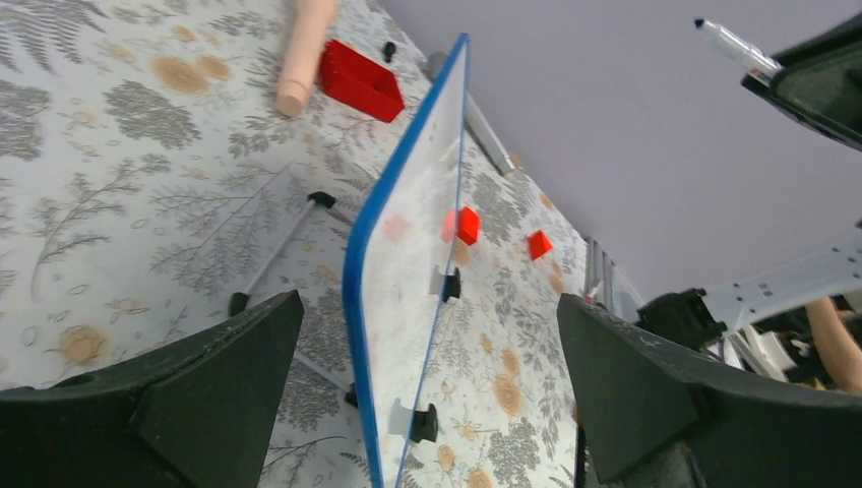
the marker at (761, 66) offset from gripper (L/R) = 16 cm right
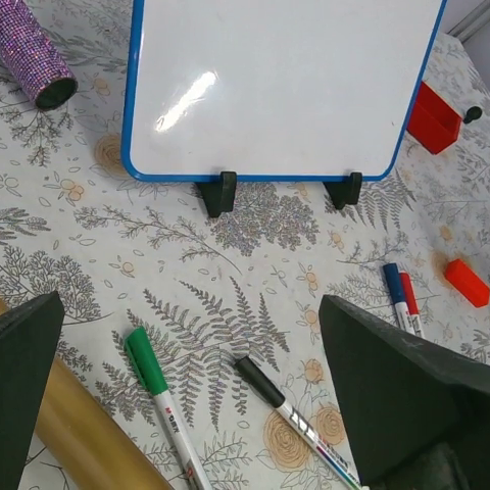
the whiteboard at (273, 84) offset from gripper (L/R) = 6 cm right
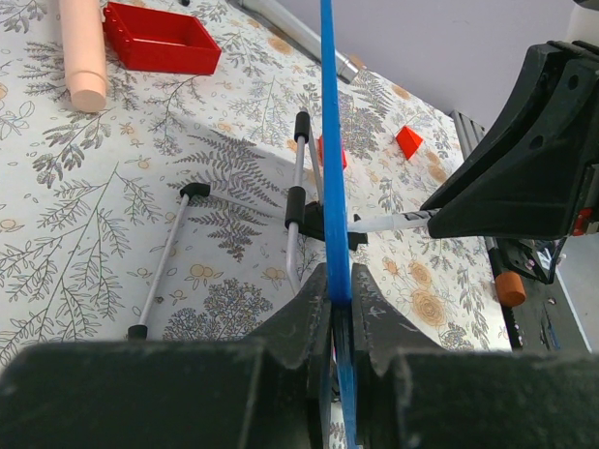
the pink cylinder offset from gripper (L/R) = 24 cm left
